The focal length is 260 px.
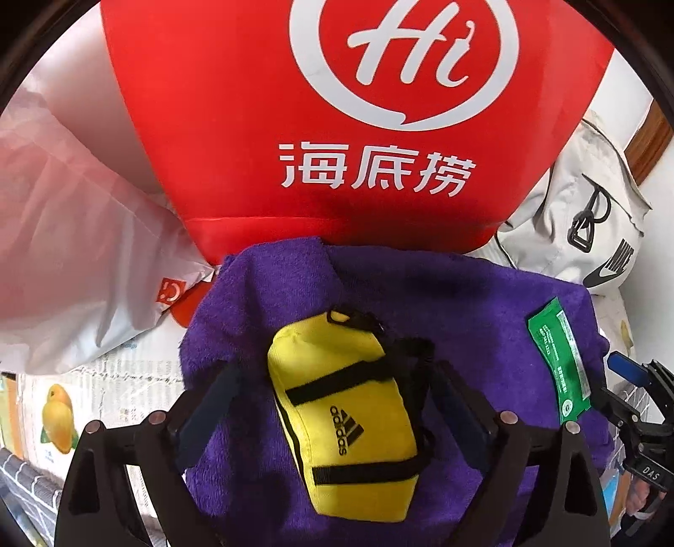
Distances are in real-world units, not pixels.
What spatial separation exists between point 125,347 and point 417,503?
22.7cm

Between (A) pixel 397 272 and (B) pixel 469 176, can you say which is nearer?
(B) pixel 469 176

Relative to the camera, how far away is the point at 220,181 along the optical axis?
10.9 centimetres

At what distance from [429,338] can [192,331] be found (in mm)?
146

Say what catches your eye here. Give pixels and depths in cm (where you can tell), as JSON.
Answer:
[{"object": "purple towel", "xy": [464, 303], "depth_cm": 17.7}, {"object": "red paper bag", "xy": [337, 126], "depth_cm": 8.8}, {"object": "translucent plastic bag", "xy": [76, 253]}]

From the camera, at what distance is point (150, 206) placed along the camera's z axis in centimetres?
12.8

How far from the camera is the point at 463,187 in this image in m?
0.120

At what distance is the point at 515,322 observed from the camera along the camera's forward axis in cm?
18.0

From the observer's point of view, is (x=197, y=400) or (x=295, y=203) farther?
(x=295, y=203)

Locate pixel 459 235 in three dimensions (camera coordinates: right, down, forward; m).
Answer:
(0.088, -0.039, 0.162)

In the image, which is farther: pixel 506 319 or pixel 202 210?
pixel 506 319

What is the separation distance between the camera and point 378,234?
156 mm

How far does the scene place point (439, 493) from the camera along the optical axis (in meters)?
0.120

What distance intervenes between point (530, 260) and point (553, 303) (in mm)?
48

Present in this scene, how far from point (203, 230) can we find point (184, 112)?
0.081 metres

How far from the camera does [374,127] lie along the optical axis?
88mm

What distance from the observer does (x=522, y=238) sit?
191 mm

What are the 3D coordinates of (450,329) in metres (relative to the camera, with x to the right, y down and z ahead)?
(0.085, 0.027, 0.172)
